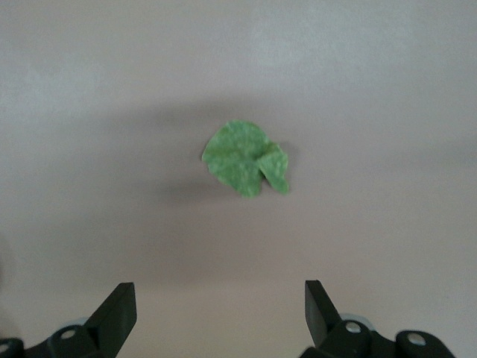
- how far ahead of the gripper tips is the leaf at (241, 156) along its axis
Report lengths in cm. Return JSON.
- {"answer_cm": 25.2}
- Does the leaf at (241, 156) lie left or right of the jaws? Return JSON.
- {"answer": "right"}
